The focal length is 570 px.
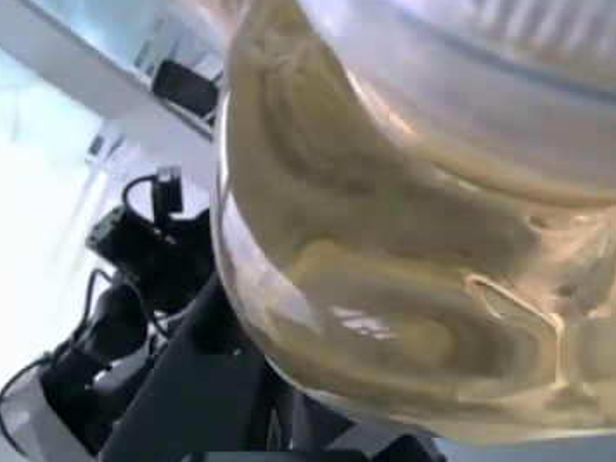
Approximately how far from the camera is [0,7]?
1.750 meters

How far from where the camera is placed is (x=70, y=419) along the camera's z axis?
0.645 m

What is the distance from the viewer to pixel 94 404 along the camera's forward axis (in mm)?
641

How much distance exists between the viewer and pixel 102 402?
0.639m

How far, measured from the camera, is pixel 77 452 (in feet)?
2.131

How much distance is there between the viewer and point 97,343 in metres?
0.626

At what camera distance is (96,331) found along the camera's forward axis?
0.623m

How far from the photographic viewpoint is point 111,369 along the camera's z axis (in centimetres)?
63.5
